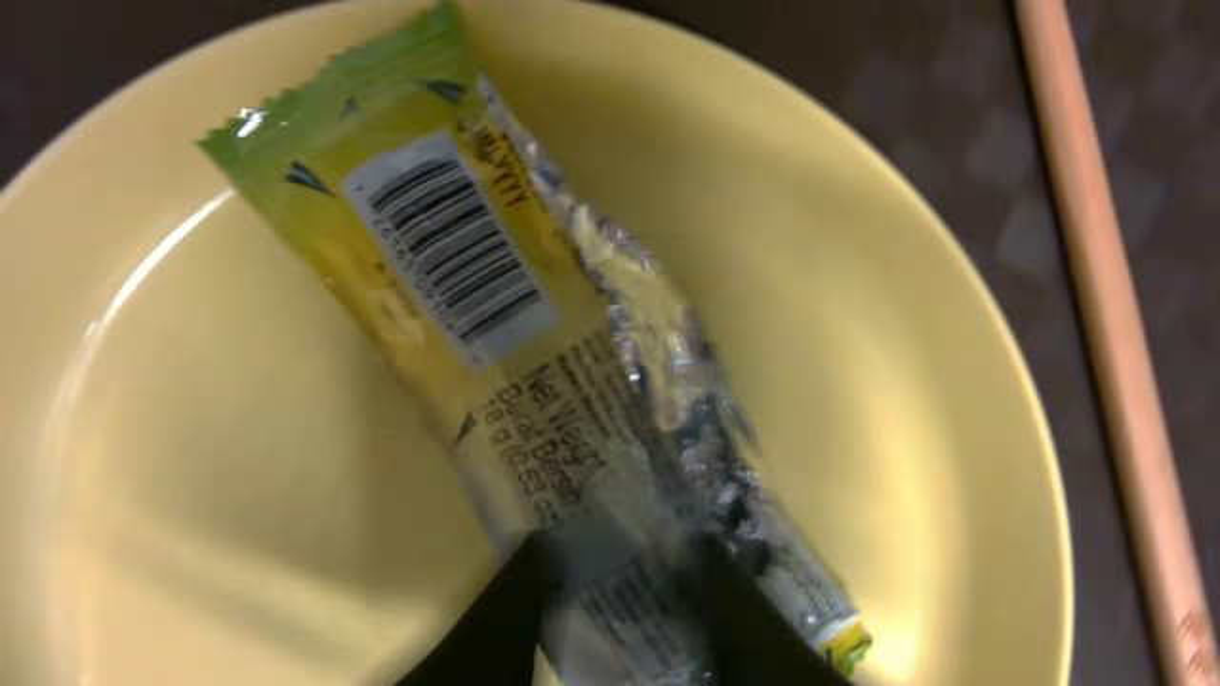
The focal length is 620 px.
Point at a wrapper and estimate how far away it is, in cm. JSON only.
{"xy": [523, 313], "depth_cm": 7.9}
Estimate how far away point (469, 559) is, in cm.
11.1
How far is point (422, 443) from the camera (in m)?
0.11
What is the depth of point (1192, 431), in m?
0.11
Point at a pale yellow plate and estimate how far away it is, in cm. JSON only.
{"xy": [243, 542], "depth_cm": 11.0}
